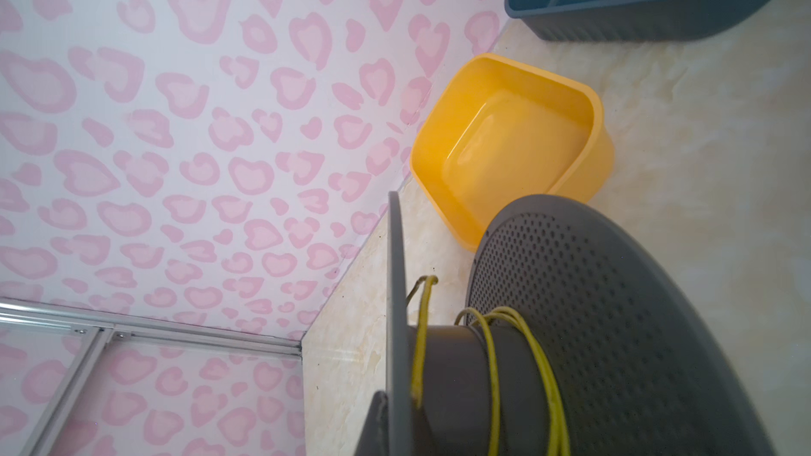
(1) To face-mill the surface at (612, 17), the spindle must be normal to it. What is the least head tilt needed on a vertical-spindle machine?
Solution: Roughly 79 deg.
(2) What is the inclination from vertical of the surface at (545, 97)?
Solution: Roughly 7 deg.
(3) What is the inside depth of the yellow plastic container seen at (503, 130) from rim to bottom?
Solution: Roughly 2.5 inches.
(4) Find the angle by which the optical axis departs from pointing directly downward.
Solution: Roughly 57 deg.
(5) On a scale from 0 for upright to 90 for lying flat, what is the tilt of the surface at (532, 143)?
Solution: Roughly 87 deg.
